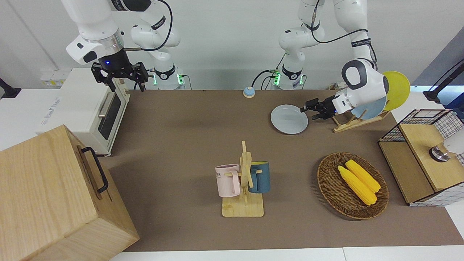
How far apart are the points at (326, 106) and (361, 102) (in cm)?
13.6
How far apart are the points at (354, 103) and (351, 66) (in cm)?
14.5
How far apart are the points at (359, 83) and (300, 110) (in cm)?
27.3
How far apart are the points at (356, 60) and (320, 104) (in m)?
0.220
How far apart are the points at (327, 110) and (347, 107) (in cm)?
8.6
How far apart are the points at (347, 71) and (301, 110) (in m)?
0.260
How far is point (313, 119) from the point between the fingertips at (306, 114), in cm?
4.5
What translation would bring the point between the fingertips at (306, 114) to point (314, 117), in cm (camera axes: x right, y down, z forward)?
4.3, 1.3, 1.1
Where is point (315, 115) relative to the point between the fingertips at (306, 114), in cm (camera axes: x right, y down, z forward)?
4.8, 0.3, 1.0
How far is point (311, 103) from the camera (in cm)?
98.3
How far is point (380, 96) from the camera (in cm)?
82.8
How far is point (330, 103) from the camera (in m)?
0.949
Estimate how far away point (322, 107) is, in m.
0.993
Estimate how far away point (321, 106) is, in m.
0.986
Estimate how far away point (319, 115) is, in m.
1.073
